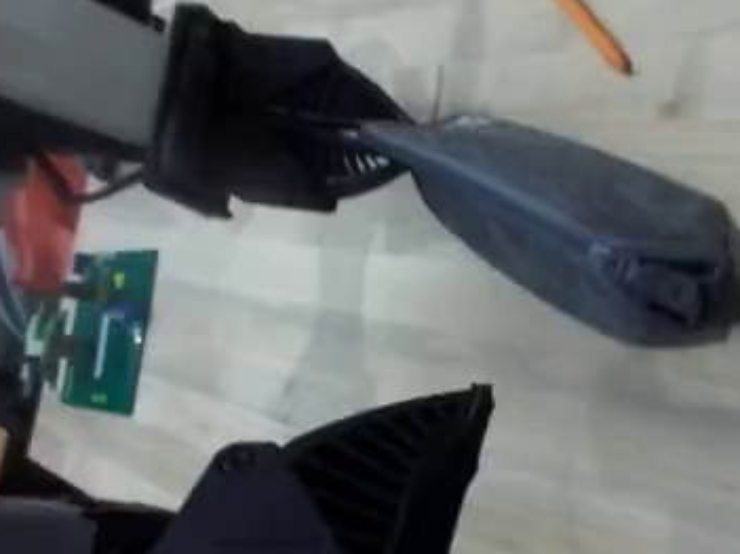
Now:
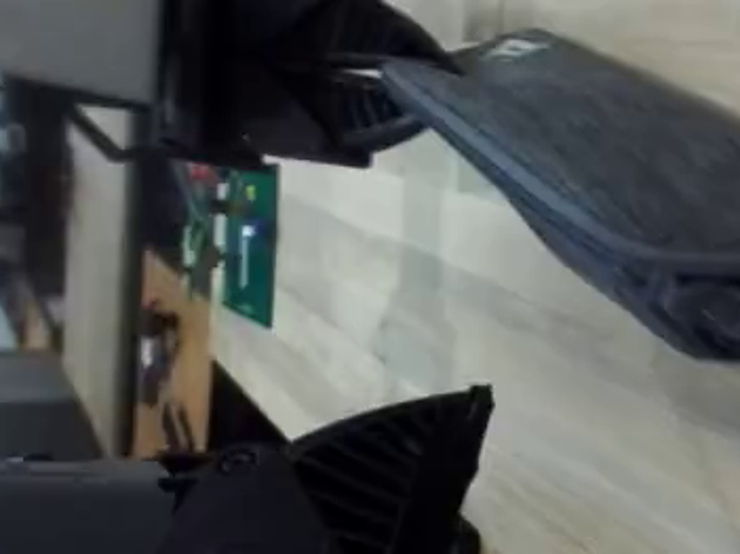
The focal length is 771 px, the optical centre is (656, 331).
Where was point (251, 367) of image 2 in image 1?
[95, 462]
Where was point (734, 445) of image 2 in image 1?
[661, 423]
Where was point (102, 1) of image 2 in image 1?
[119, 50]
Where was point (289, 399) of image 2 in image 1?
[148, 485]
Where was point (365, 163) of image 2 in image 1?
[331, 209]
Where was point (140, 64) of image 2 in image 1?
[142, 111]
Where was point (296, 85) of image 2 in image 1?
[280, 135]
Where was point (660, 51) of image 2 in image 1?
[588, 130]
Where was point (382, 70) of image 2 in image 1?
[362, 129]
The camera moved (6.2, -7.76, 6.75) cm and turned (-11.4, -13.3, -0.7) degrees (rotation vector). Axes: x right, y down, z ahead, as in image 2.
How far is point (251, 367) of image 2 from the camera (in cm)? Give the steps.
In image 1: (95, 462)
Lens distortion: small
Without the rotation = (95, 462) rotated by (11.4, 13.3, 0.7) degrees = (337, 295)
Disparity in x = 337 - 251 = 86 px
Pixels from centre = 337 - 656 = -319 px
Depth = (focal length × move right - pixels from centre × move ahead) / disparity = (771 × 6.2 - (-319) × 6.75) / 86 = (4780.2 - (-2153.25)) / 86 = 6933.45 / 86 = 80.6 cm
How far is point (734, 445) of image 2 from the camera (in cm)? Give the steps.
In image 1: (661, 423)
Lens distortion: small
Without the rotation = (661, 423) rotated by (11.4, 13.3, 0.7) degrees = (844, 270)
Disparity in y = 270 - 445 = -175 px
Pixels from centre = 270 - 331 = -61 px
Depth = (focal length × move down - pixels from centre × move ahead) / disparity = (771 × (-7.76) - (-61) × 6.75) / (-175) = (-5982.96 - (-411.75)) / (-175) = -5571.21 / (-175) = 31.8 cm
